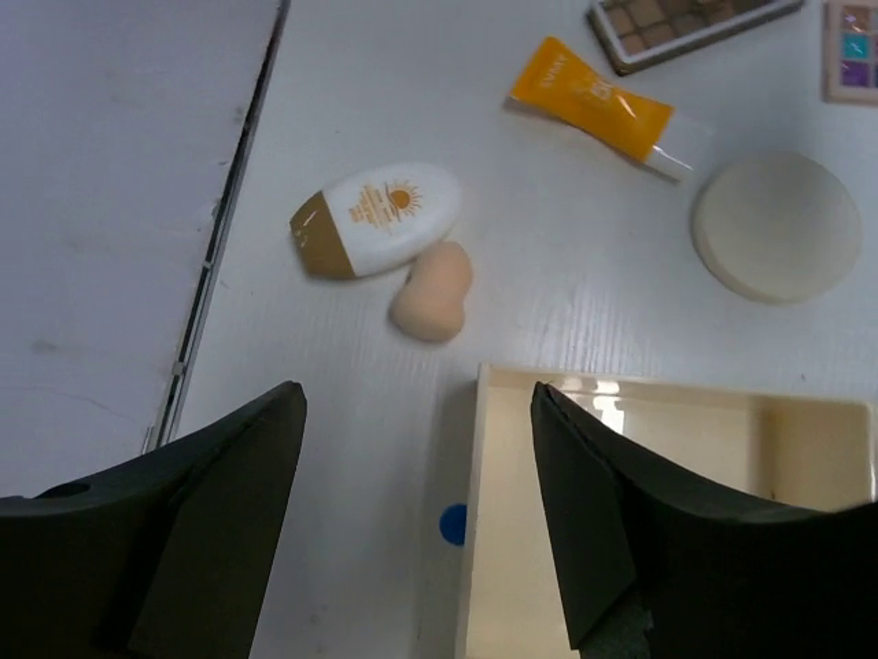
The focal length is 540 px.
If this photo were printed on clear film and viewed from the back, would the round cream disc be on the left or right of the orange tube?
Left.
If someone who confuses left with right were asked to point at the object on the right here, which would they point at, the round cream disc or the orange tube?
The orange tube.
